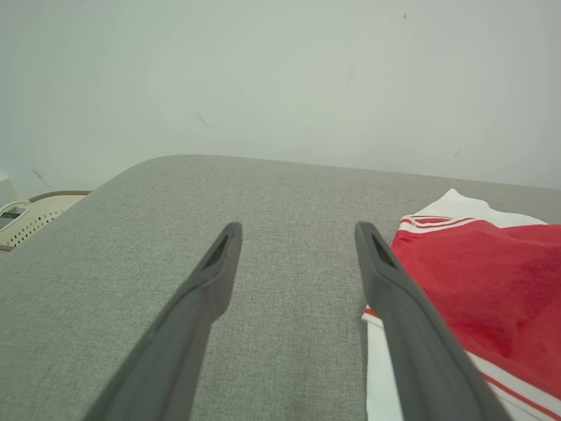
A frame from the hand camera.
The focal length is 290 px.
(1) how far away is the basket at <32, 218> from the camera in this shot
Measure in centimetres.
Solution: ~68.3 centimeters
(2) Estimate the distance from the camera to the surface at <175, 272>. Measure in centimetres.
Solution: ~24.3 centimeters
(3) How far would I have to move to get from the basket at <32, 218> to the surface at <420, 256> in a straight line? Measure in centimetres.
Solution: ~84.1 centimeters
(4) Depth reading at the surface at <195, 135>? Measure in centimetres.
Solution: ~61.8 centimeters
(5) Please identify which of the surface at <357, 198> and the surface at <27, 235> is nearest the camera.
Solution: the surface at <357, 198>
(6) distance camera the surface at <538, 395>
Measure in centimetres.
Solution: ~15.8 centimeters
